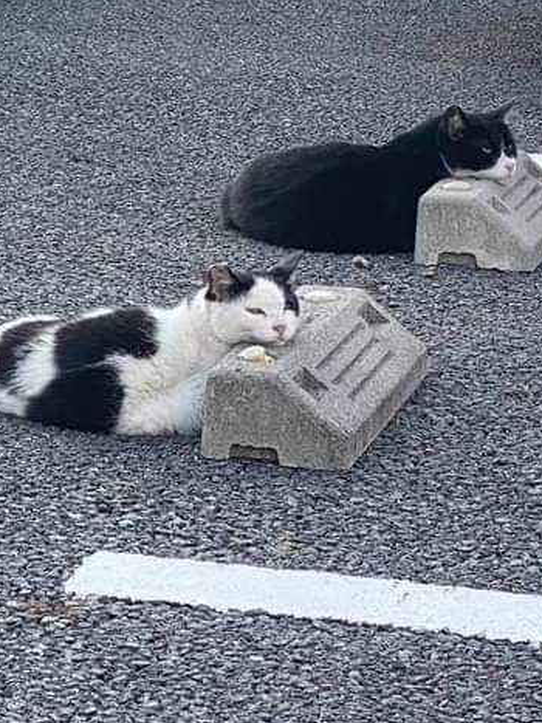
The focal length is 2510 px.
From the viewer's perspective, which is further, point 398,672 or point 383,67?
point 383,67

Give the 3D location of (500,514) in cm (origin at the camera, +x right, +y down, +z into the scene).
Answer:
(39, 26, 422)

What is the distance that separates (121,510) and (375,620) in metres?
0.62

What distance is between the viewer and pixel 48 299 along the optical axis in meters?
5.42

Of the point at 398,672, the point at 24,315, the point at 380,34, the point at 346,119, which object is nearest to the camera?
the point at 398,672

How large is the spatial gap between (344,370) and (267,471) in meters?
0.30

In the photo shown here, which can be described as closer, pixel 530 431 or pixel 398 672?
pixel 398 672

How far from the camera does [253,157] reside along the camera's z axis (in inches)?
276

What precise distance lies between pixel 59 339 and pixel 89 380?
4.5 inches

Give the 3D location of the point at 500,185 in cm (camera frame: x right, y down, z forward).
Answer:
(54, -42, 593)

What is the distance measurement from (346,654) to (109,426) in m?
1.09

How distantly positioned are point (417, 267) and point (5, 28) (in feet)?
11.0

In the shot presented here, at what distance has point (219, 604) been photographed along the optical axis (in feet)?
12.4

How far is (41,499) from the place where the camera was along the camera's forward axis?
13.8 feet

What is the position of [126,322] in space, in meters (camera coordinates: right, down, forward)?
(-0.27, -0.07, 4.63)

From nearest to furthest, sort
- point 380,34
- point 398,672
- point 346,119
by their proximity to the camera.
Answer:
point 398,672 < point 346,119 < point 380,34

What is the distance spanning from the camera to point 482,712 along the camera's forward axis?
11.2 feet

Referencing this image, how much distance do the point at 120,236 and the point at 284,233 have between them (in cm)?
40

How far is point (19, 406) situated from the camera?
4.63 m

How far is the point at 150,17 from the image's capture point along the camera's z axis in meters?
9.22

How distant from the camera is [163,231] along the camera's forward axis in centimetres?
612

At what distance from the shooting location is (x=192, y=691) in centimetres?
346

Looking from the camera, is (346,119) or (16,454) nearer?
(16,454)
